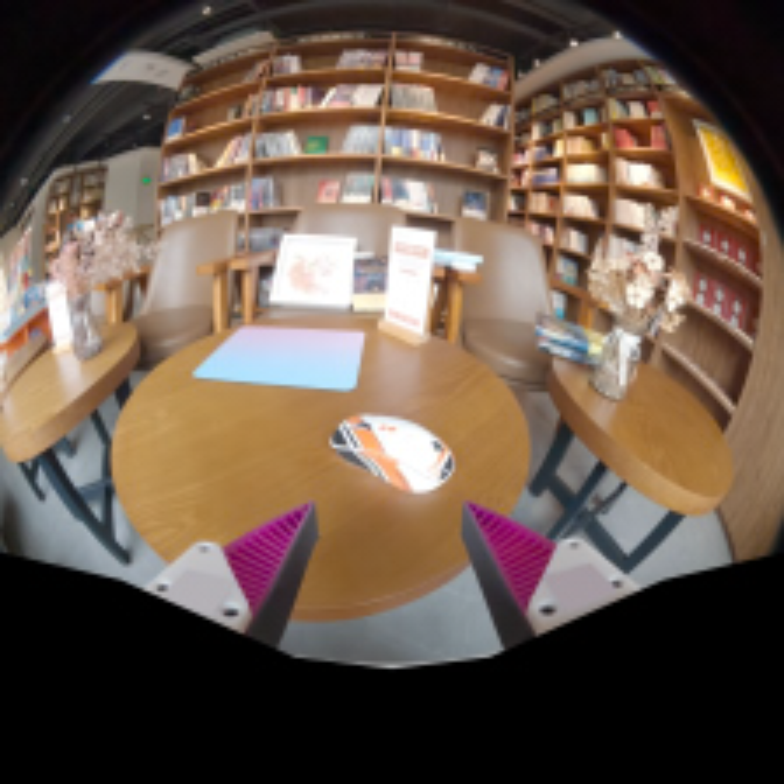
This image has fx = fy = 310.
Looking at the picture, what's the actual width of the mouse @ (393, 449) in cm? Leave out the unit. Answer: 6.6
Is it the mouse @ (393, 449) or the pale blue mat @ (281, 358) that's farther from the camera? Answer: pale blue mat
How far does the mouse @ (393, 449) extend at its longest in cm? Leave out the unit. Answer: 12.0
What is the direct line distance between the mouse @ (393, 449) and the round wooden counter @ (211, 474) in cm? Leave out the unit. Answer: 18.5
